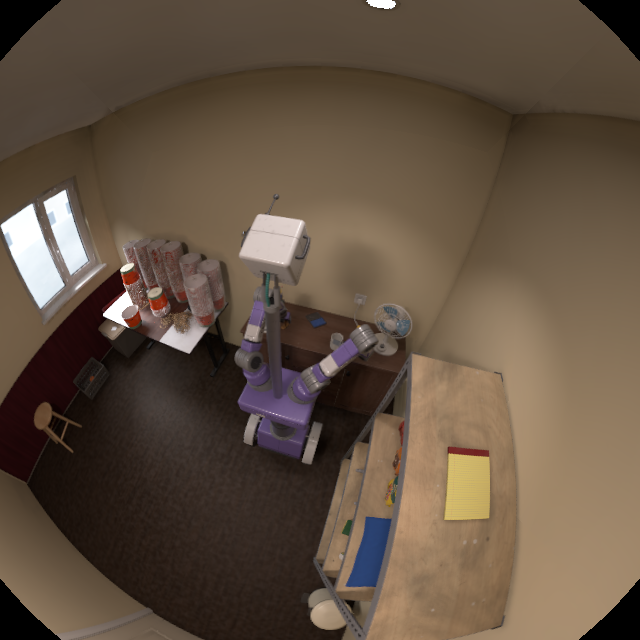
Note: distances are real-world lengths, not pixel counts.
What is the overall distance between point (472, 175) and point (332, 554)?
7.248 feet

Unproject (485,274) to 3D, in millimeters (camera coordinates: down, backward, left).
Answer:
(-233, -1061, -849)

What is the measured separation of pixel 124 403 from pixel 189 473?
105.8cm

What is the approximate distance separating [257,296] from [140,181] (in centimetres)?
165.7

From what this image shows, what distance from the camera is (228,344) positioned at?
2.622m

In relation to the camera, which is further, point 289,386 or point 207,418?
point 207,418

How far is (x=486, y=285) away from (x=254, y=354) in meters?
1.199

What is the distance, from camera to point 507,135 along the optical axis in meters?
0.783

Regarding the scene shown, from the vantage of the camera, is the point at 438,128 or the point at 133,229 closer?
the point at 438,128

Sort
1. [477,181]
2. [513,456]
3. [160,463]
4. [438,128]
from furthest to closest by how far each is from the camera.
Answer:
1. [160,463]
2. [477,181]
3. [438,128]
4. [513,456]

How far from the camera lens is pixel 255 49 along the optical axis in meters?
0.556

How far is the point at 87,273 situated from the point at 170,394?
5.458 feet

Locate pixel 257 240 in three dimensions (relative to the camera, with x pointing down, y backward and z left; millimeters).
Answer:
(-222, -652, 174)

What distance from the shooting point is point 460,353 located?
118.6 cm

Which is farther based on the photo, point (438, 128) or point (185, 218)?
point (185, 218)

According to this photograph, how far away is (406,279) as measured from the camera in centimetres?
158.7

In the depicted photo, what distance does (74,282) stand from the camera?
168.5cm

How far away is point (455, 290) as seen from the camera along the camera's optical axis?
57.01 inches

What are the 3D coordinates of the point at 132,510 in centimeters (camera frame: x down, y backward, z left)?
(158.8, -119.6, 156.3)

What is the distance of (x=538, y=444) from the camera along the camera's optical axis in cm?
44.8

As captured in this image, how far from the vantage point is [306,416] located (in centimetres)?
117.5

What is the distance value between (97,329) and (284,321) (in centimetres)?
235.8

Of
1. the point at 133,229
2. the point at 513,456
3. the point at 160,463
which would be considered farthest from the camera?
the point at 133,229
